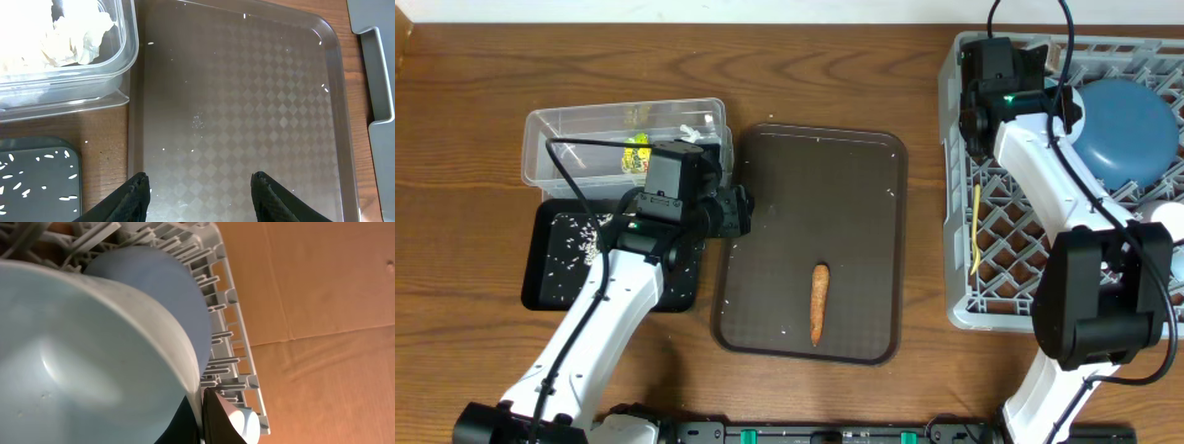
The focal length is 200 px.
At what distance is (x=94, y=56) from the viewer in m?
0.175

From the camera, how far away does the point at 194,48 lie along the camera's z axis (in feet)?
0.788

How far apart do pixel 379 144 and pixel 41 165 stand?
44.1 centimetres

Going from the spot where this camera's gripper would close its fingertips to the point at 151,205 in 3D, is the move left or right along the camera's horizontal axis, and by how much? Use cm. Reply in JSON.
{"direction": "left", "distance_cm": 4.6}

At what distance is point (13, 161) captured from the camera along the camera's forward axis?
0.169m

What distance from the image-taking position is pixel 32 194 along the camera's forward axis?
170 millimetres

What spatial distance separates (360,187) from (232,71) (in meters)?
0.266

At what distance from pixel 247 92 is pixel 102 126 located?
0.564 feet

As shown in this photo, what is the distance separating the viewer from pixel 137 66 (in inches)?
8.46

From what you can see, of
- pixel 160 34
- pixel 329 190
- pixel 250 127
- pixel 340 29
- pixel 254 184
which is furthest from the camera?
pixel 340 29

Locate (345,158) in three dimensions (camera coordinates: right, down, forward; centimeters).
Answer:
(21.3, 6.8, 28.9)

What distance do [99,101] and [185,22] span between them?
0.134 metres

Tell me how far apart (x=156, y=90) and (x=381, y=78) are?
1.122 ft

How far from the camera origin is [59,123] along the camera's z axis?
0.185 meters

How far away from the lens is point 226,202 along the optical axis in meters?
0.227

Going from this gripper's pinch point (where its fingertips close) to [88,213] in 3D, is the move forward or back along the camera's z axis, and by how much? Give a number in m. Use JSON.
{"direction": "back", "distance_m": 0.036}

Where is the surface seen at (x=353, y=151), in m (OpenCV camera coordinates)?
(0.239, 0.062, 0.307)

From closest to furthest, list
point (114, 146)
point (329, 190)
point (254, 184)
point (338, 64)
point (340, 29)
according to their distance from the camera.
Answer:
point (254, 184) → point (114, 146) → point (329, 190) → point (338, 64) → point (340, 29)

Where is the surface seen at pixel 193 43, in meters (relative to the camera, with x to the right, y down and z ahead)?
(-0.006, -0.082, 0.241)

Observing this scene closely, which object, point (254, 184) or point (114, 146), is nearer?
point (254, 184)

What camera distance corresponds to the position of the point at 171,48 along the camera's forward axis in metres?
0.231

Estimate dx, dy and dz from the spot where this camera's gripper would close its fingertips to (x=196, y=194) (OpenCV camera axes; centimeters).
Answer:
(-0.2, 5.7, 12.2)

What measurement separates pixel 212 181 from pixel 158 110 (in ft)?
0.325

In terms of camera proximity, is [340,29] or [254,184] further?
[340,29]

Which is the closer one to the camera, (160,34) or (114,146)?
(114,146)

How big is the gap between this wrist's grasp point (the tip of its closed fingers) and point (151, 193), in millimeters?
127

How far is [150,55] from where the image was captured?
0.726 feet
